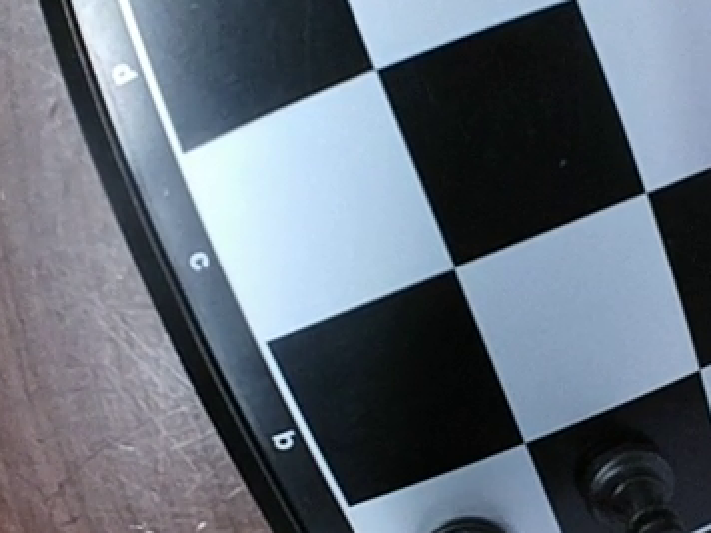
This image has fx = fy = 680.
- Which one is less deep in the scene, the spot at pixel column 558, row 356 or the spot at pixel column 164, row 404?
= spot at pixel column 558, row 356
- For this image, determine the depth of the spot at pixel column 610, row 324. Give it in centimeters. Number only.
= 10.0
- If I'm looking through this camera, how far away is the spot at pixel column 336, row 176 in centimeters? Number only.
= 9.9
- Checking: how far is the spot at pixel column 710, row 98 from my camera right now in centimeters? Number only.
= 9.1
- Find the distance between the spot at pixel column 574, row 244 and the camera. Give it in centimeters. Number only.
= 9.8
- Work out how far the spot at pixel column 496, row 36 is from the camera's viewpoint. Give it in centimeters. Number only.
= 9.3
